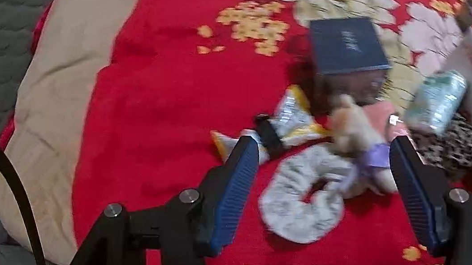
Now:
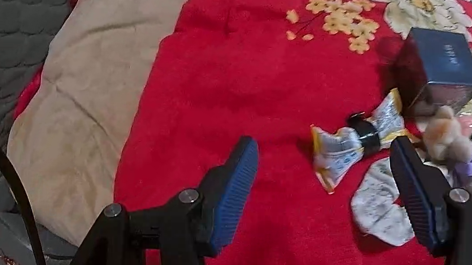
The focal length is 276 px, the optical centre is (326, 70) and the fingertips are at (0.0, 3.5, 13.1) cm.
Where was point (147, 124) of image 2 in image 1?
[91, 147]
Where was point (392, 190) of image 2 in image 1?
[298, 187]
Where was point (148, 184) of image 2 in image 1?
[96, 199]
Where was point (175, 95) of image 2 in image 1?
[110, 119]
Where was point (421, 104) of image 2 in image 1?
[330, 96]
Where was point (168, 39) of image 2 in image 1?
[104, 70]
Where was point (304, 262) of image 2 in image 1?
[220, 261]
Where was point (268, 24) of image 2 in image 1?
[185, 42]
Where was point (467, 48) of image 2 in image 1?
[374, 31]
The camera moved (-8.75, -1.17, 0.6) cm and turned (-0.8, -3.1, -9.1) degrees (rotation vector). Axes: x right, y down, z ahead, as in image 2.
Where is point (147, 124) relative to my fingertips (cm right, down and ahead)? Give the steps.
Match in image 1: (91, 147)
Lens distortion: too large to triangulate
Depth: about 21.8 cm
Right of the camera: about -17.0 cm
Down from the camera: about 5.1 cm
Offset = (right, down, depth) - fingertips = (-17.0, 5.1, 21.8) - (0.0, 3.5, 13.1) = (-17.0, 1.6, 8.7) cm
Between the fingers? no
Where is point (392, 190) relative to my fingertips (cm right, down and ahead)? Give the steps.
Match in image 1: (298, 187)
Lens distortion: too large to triangulate
Depth: about 22.5 cm
Right of the camera: about 5.9 cm
Down from the camera: about 10.8 cm
Offset = (right, down, depth) - fingertips = (5.9, 10.8, 22.5) - (0.0, 3.5, 13.1) = (5.9, 7.3, 9.4) cm
Between the fingers? no
